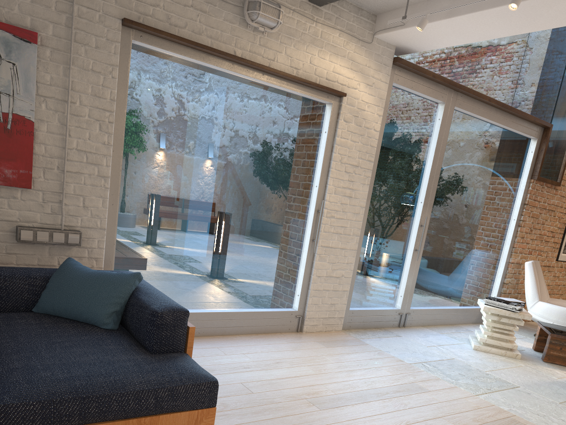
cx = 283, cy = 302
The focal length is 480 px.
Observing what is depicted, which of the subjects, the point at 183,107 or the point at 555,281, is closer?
the point at 183,107

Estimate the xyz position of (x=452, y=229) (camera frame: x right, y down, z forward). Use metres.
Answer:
(2.12, -0.91, 6.00)

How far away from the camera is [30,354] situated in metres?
2.29

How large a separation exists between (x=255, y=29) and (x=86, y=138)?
62.7 inches

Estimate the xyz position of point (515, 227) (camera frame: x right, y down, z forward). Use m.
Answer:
(3.22, -1.04, 6.67)

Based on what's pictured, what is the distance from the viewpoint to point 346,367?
13.5 ft

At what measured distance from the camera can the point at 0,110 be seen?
297cm

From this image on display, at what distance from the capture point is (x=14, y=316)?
2765mm

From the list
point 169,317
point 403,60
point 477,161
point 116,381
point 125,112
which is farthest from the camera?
point 477,161

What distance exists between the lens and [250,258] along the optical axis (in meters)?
4.44

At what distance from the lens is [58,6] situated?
3.02 meters

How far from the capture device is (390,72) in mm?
4656

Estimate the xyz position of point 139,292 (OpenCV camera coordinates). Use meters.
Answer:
(-0.88, -0.06, 2.93)

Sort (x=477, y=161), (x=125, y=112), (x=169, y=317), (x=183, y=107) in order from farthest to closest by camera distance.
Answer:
(x=477, y=161) > (x=183, y=107) > (x=125, y=112) > (x=169, y=317)

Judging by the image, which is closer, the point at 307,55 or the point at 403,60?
the point at 307,55

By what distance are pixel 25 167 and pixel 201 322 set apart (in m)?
1.81

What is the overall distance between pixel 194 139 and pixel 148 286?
1.44m

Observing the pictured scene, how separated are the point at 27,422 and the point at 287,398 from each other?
173 cm

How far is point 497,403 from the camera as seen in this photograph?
12.6 ft

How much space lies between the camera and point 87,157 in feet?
11.0

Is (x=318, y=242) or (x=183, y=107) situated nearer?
(x=183, y=107)

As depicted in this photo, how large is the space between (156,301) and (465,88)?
4.33 meters

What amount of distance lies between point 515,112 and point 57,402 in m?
6.02
